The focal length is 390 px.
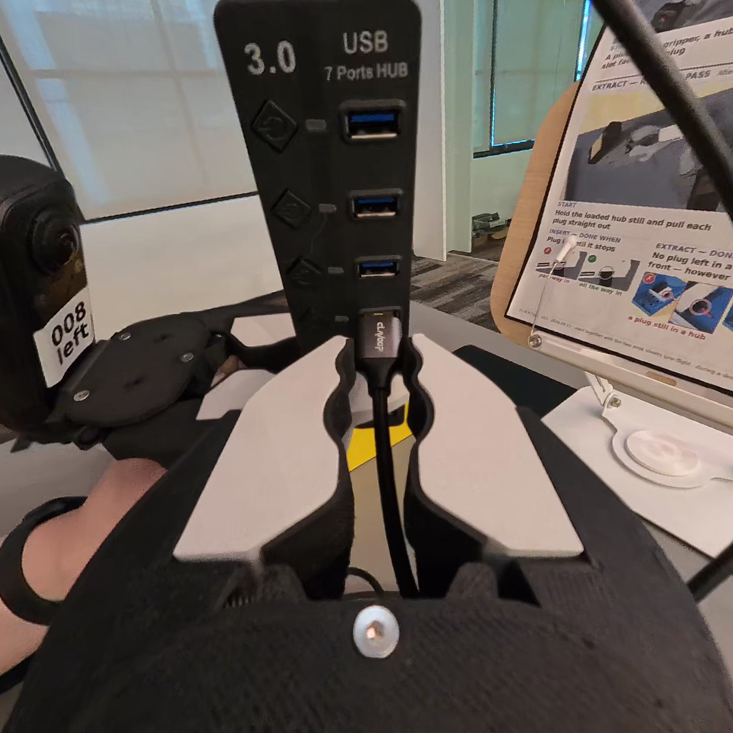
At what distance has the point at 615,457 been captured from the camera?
390 mm

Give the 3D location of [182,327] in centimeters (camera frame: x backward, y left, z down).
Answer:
(-19.8, 9.1, -2.0)

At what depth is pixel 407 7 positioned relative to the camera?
8.7cm

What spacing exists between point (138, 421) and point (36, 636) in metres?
0.182

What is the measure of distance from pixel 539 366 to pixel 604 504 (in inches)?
20.70

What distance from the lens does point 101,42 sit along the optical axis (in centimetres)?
207.6

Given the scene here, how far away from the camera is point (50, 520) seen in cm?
23.3

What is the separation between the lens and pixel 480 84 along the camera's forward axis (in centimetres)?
358.8

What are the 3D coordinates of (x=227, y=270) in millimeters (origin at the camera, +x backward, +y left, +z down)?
(-2774, 964, -696)

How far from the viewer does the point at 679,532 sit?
12.35 inches

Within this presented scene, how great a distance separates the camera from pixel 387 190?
116 mm

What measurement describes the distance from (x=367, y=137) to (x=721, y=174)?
81mm

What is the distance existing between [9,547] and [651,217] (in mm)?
465

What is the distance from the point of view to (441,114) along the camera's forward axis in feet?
9.468

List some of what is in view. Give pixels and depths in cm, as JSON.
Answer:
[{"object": "white stand", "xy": [670, 475], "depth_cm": 35.7}, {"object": "black multi-port USB hub", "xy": [325, 151], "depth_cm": 10.8}, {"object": "grey USB plug", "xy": [379, 335], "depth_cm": 13.8}]
